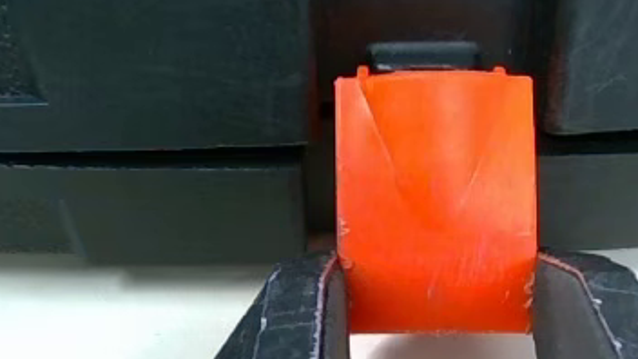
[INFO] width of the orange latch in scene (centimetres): 2.8
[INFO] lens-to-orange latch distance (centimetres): 9.9
